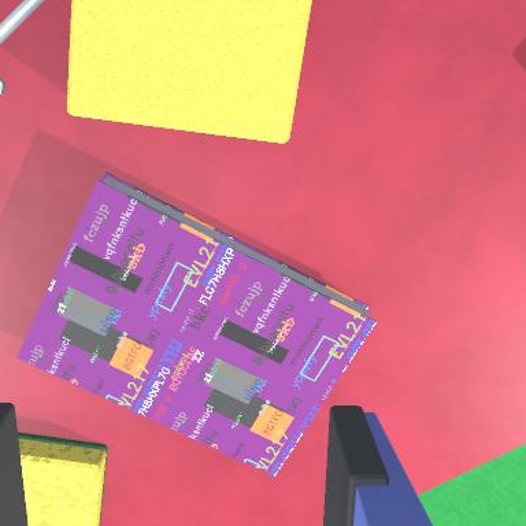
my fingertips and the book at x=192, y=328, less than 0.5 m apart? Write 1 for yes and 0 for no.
1
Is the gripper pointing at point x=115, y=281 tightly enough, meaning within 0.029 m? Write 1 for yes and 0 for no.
0
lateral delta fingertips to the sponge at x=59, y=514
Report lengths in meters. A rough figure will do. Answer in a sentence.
In the left-right direction, the sponge at x=59, y=514 is displaced from the claw by 0.10 m left.
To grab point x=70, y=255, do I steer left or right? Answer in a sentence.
To bring the tool in line with point x=70, y=255, nudge it left.
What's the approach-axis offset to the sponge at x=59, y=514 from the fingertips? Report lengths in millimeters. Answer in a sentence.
The along-axis distance from the fingertips to the sponge at x=59, y=514 works out to 249 mm.
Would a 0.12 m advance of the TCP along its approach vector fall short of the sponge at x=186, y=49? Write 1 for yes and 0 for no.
1
